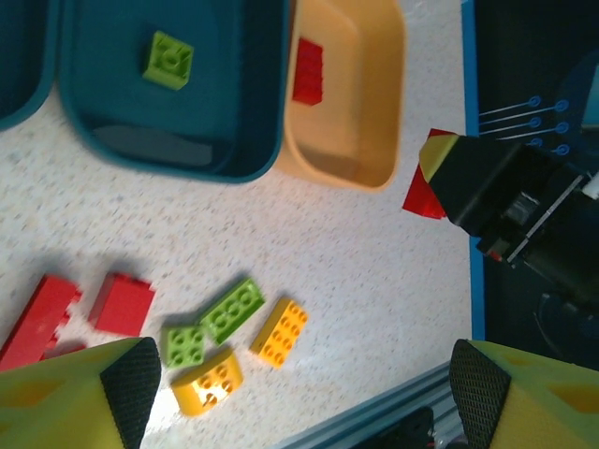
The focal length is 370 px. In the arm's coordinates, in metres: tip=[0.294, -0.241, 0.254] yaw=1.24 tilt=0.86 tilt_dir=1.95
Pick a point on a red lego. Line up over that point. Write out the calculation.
Red lego: at (124, 301)
Spot straight below the gripper: (101, 279)
Error right in the picture ≈ 0.011 m
Error up in the picture ≈ -0.014 m
Picture right, in the arm's axes = (cos(yaw), sin(yaw)) = (cos(1.24), sin(1.24)) = (0.325, 0.946)
Picture up, in the arm's axes = (-sin(yaw), cos(yaw)) = (-0.946, 0.325)
Move = error right · picture right + error up · picture up = 0.011 · (0.325, 0.946) + (-0.014) · (-0.946, 0.325) = (0.017, 0.006) m
New position = tip + move = (0.294, -0.241) + (0.017, 0.006) = (0.311, -0.235) m
Distance to move = √(0.017² + 0.006²) = 0.018 m
Already lined up (within 0.02 m)? 0.018 < 0.02, so yes
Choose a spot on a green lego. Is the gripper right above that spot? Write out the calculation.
Green lego: at (171, 55)
Spot straight below the gripper: (101, 279)
Error right in the picture ≈ 0.045 m
Error up in the picture ≈ 0.181 m
Picture right, in the arm's axes = (cos(yaw), sin(yaw)) = (cos(1.24), sin(1.24)) = (0.325, 0.946)
Picture up, in the arm's axes = (-sin(yaw), cos(yaw)) = (-0.946, 0.325)
Move = error right · picture right + error up · picture up = 0.045 · (0.325, 0.946) + 0.181 · (-0.946, 0.325) = (-0.157, 0.101) m
New position = tip + move = (0.294, -0.241) + (-0.157, 0.101) = (0.137, -0.140) m
Distance to move = √((-0.157)² + 0.101²) = 0.187 m
Lined up (within 0.02 m)? 0.187 ≥ 0.02, so no
